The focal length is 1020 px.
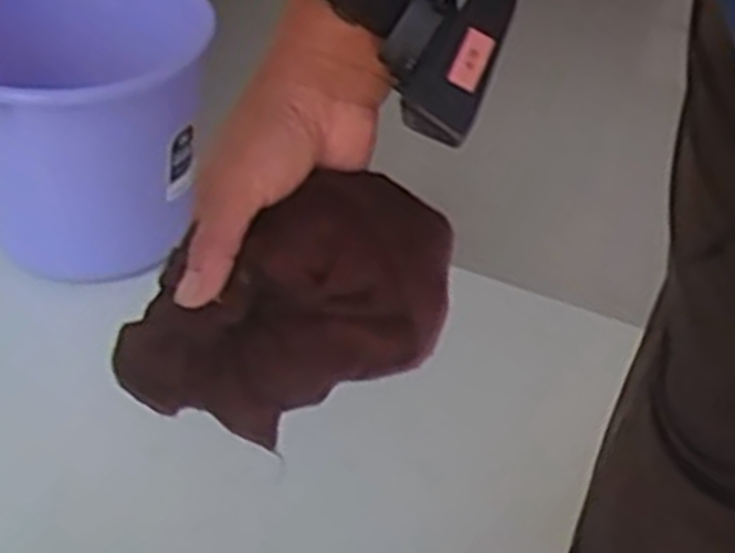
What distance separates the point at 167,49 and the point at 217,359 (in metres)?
1.072

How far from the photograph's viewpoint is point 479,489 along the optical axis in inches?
42.14

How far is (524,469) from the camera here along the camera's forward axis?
1.084 meters

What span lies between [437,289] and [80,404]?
0.959 meters

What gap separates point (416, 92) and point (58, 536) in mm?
812

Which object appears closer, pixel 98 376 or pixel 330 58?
pixel 330 58

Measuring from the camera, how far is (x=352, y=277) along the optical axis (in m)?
0.463

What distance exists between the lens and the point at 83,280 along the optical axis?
4.593 ft

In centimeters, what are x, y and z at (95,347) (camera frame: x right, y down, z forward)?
(-36.6, 9.5, 137.0)

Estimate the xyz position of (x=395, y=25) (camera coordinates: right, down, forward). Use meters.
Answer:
(0.012, -0.106, 0.428)

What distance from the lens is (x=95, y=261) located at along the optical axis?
4.626 ft

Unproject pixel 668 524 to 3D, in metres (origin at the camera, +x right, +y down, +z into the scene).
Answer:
(0.200, 0.165, 0.687)

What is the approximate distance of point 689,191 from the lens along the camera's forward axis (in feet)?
1.861

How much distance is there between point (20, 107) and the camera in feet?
3.988

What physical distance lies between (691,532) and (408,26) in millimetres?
424

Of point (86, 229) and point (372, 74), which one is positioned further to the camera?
point (86, 229)

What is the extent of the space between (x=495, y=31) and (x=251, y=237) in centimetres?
13.9

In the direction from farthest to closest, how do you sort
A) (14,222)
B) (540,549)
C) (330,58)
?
(14,222) > (540,549) > (330,58)

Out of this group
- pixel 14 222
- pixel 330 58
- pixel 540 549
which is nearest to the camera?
pixel 330 58

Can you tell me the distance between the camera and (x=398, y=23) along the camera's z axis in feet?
1.395

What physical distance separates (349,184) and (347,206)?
16mm

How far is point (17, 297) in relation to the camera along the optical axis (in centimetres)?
132.7

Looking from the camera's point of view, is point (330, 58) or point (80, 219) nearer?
point (330, 58)
